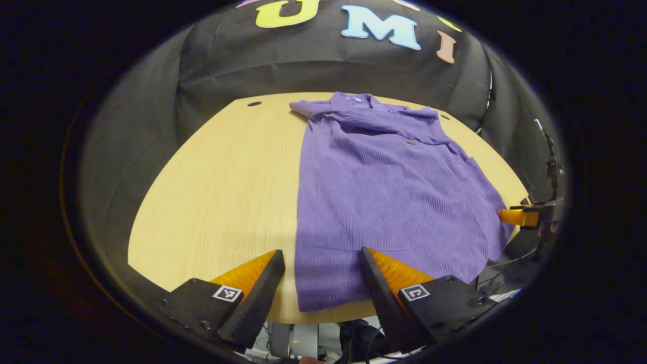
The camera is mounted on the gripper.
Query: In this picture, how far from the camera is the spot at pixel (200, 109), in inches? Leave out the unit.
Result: 25.6
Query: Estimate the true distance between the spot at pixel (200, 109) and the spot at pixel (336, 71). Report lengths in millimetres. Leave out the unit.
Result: 803
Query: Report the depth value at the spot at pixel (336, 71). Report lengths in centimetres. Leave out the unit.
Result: 58.2
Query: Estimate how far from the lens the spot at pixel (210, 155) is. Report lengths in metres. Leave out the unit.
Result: 0.292
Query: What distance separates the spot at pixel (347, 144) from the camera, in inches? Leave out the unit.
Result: 11.2
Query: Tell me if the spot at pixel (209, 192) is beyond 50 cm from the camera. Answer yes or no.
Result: no
